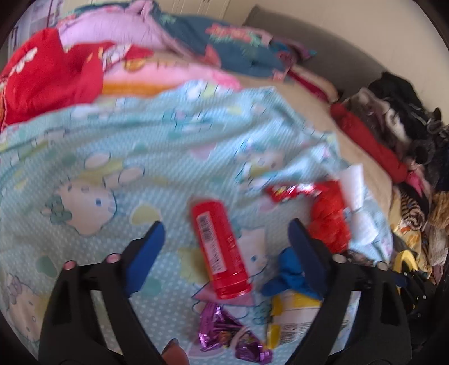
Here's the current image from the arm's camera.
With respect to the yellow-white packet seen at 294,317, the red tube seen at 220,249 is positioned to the left in the frame.
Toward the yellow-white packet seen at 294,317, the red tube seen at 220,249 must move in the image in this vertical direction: down.
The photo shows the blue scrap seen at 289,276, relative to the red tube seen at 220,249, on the right.
